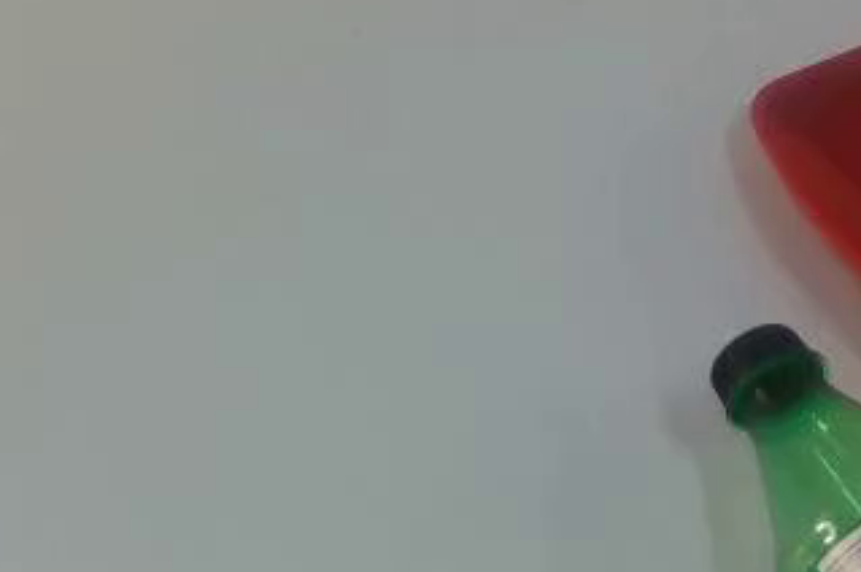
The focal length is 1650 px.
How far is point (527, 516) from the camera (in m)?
0.507
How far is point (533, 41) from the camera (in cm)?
66.3
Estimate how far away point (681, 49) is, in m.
0.651
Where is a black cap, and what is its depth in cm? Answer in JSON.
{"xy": [765, 346], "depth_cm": 48.9}
